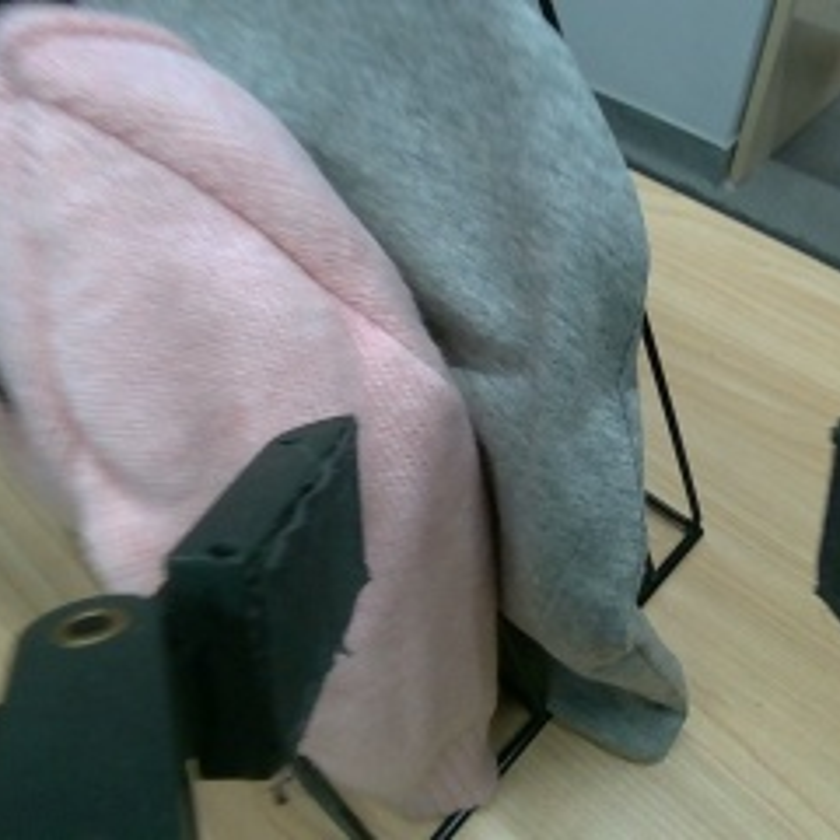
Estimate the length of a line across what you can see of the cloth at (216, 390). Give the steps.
True span: about 6.6 cm
Edge pixels: (80, 532), (367, 234)
Apparent span = sqrt((367 - 80)^2 + (532 - 234)^2) = 414 px
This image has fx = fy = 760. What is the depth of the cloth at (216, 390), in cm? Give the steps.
Distance = focal length * true span / apparent span = 760 * 6.6 / 414 = 12.1 cm
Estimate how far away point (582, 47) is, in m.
1.500
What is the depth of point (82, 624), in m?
0.064
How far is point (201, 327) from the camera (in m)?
0.116
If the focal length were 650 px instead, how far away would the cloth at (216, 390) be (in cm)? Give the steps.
Distance = focal length * true span / apparent span = 650 * 6.6 / 414 = 10.4 cm
